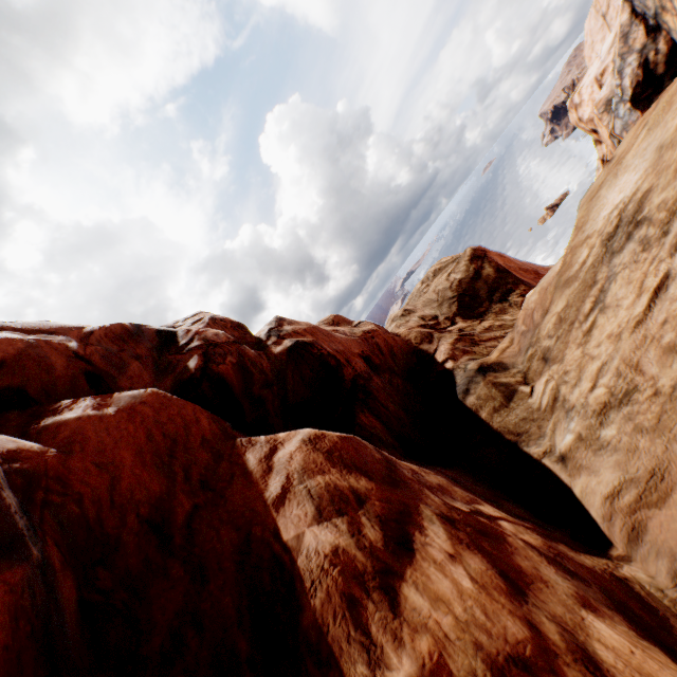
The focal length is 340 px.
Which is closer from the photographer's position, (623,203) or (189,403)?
(189,403)

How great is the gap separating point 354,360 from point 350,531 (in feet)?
27.1

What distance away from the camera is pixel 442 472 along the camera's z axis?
722cm

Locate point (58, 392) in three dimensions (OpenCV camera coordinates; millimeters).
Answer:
(-5001, 974, 6051)

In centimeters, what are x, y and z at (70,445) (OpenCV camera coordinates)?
(-324, 130, 409)

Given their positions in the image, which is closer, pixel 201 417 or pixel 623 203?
pixel 201 417

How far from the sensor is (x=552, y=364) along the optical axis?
7.89m

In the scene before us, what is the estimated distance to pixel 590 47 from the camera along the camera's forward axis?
189 ft

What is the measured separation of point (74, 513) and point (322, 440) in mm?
3237

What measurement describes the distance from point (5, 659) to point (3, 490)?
1.21 metres

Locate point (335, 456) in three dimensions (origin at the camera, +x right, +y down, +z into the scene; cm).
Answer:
(-4, 181, 520)

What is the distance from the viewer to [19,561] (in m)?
2.49

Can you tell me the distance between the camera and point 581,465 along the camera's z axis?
20.1 feet

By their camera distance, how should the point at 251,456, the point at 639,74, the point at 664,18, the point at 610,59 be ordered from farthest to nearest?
the point at 610,59
the point at 639,74
the point at 664,18
the point at 251,456

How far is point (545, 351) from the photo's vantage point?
27.9ft

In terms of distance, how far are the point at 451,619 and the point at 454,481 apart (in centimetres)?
395

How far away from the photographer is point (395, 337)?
1554 centimetres

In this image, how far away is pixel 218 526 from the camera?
14.2 ft

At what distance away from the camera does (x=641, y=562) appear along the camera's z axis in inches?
185

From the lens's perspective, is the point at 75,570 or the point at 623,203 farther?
the point at 623,203

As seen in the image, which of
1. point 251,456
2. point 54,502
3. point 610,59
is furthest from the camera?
point 610,59

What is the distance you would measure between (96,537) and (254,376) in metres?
5.84

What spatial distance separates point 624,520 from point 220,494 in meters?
5.95
